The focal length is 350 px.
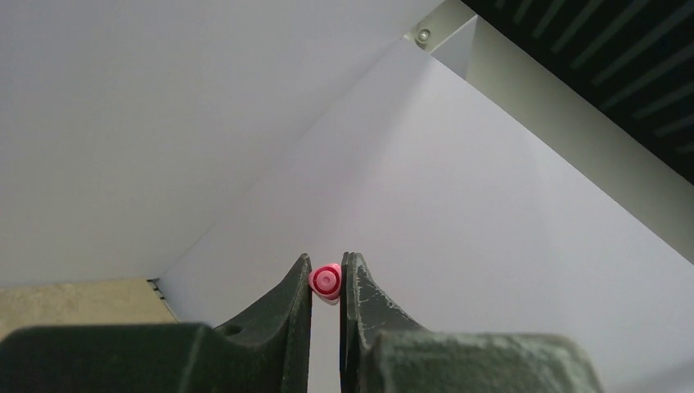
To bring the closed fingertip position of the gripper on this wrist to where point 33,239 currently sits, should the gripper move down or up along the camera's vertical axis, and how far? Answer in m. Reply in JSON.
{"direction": "down", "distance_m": 0.037}

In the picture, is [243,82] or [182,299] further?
[182,299]

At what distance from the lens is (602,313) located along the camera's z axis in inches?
29.33

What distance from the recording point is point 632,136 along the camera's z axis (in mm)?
2214

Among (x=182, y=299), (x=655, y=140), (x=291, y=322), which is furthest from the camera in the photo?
(x=655, y=140)

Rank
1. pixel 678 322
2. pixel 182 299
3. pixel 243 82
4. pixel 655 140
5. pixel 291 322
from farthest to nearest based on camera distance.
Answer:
pixel 655 140, pixel 182 299, pixel 678 322, pixel 243 82, pixel 291 322

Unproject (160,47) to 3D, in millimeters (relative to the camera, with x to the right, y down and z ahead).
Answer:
(-252, -199, 457)

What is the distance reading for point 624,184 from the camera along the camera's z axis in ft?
7.143

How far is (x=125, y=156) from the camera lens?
21.60 inches

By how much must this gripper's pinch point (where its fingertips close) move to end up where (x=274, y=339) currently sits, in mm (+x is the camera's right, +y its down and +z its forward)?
(-7, 2, -82)

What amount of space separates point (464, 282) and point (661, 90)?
203.2 cm

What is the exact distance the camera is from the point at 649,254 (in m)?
0.750

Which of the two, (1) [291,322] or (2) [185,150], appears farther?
(2) [185,150]

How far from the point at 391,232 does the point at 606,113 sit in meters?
2.192

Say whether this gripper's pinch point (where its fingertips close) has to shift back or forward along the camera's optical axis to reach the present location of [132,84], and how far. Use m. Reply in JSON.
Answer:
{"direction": "forward", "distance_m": 0.318}

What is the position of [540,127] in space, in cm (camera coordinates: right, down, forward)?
(125.2, -48.1, 232.5)

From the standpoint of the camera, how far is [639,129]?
2.158 m

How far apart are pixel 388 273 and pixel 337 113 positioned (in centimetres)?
43.0

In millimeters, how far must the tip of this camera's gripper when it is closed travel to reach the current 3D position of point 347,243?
720

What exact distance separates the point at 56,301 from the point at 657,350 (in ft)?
3.821

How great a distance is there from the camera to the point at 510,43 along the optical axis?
245.8cm

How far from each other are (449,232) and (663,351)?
48.7 centimetres

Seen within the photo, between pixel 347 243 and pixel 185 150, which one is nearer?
pixel 185 150

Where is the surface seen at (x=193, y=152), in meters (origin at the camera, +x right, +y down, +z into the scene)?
(-0.299, -0.088, 0.658)

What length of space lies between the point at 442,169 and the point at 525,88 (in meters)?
1.932

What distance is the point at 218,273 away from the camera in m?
0.905

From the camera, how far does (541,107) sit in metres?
2.345
